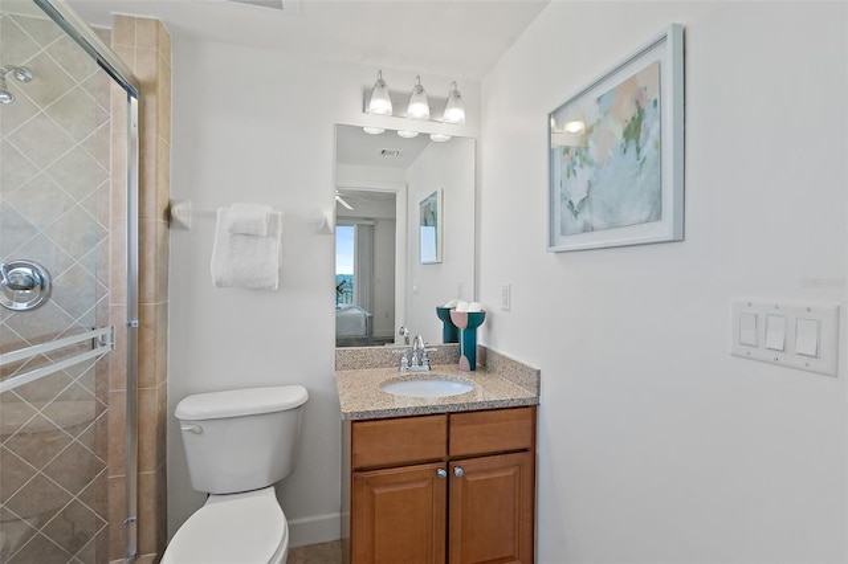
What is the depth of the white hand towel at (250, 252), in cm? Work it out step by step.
Opposite edges: (247, 203), (247, 289)
Actual span ≈ 36.4 cm
Span in the image = 289 − 203 = 86 px
Focal length ≈ 420 px
Depth = focal length × actual span ÷ span in the image = 420 × 36.4 ÷ 86 = 177.8 cm
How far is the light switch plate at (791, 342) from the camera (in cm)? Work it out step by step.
Opposite edges: (731, 331), (838, 340)
Actual span ≈ 19.8 cm
Span in the image = √((838 − 731)² + (340 − 331)²) = 107 px
Depth = focal length × actual span ÷ span in the image = 420 × 19.8 ÷ 107 = 77.7 cm
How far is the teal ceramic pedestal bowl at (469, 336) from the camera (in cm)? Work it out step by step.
Opposite edges: (470, 310), (468, 370)
Actual span ≈ 28.7 cm
Span in the image = √((470 − 468)² + (370 − 310)²) = 60 px
Depth = focal length × actual span ÷ span in the image = 420 × 28.7 ÷ 60 = 200.9 cm
